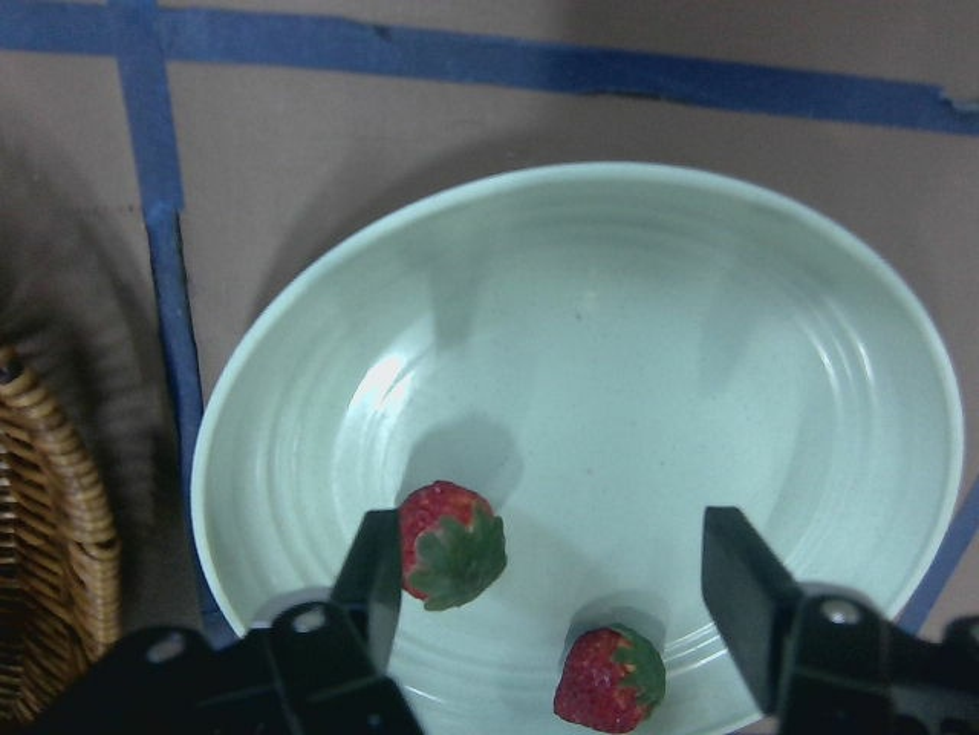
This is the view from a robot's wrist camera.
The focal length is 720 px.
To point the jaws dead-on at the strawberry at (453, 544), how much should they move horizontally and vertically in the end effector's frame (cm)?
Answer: 2.4 to the left and 1.3 down
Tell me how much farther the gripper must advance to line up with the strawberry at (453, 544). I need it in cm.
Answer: 2.4
